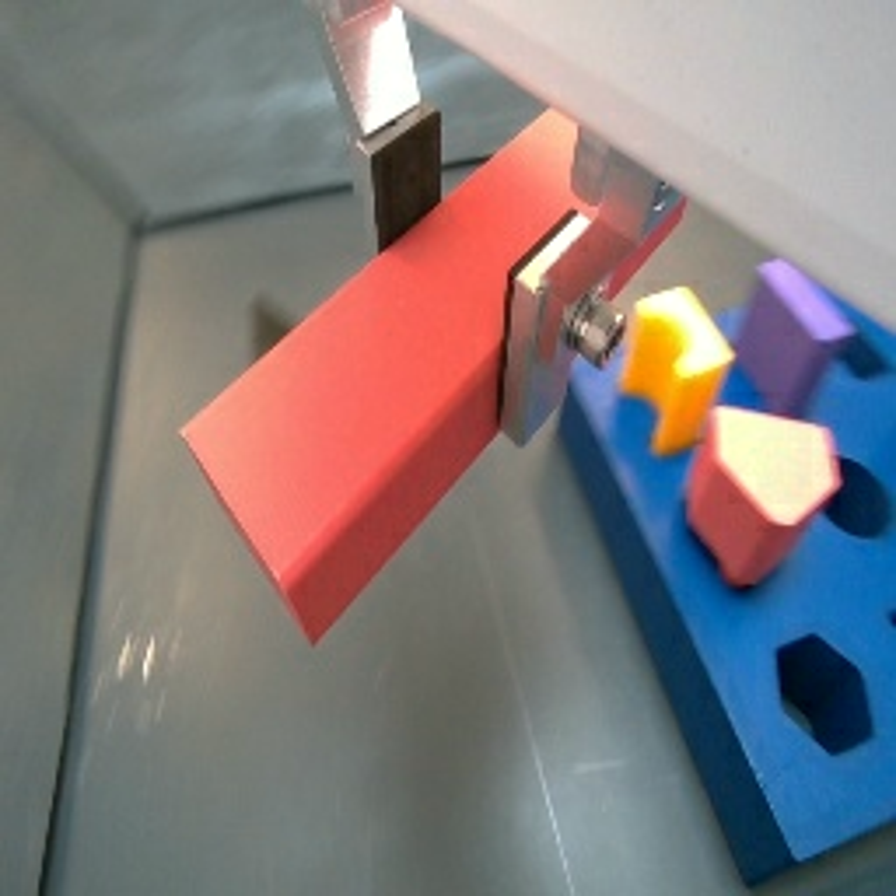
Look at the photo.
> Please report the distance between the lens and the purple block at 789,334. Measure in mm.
The depth is 310 mm.
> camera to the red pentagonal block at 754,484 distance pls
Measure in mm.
Approximately 248 mm.
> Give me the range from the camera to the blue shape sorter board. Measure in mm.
Depth: 297 mm.
